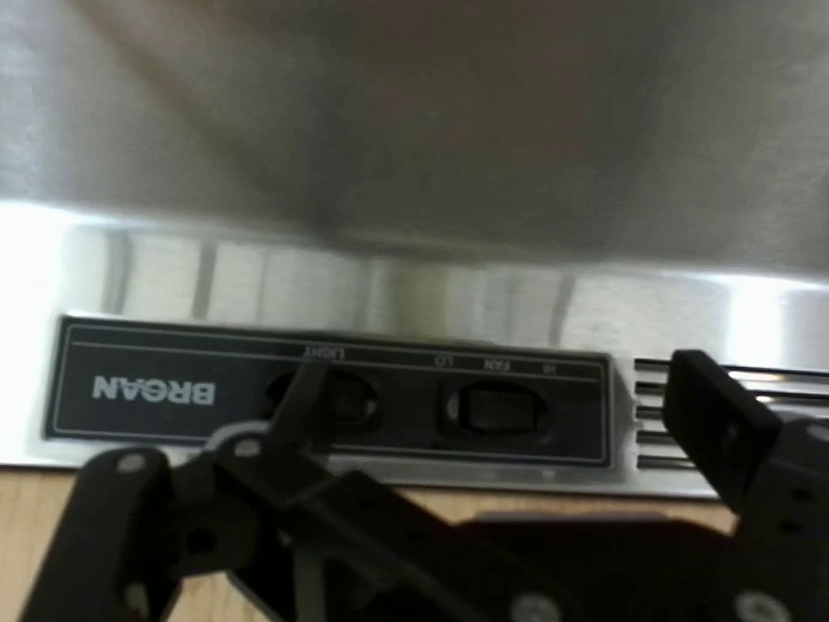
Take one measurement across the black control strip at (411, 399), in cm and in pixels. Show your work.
True span ≈ 14.4 cm
Edge pixels: (52, 376), (609, 412)
Span in pixels = √((609 − 52)² + (412 − 376)²) = 558 px
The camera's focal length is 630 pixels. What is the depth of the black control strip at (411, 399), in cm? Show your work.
Distance = focal length × true span / span in pixels = 630 × 14.4 / 558 = 16.3 cm
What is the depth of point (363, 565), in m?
0.085
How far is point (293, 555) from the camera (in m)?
0.102
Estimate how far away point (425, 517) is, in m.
0.088
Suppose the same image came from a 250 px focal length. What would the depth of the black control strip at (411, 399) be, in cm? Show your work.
Distance = focal length × true span / span in pixels = 250 × 14.4 / 558 = 6.5 cm
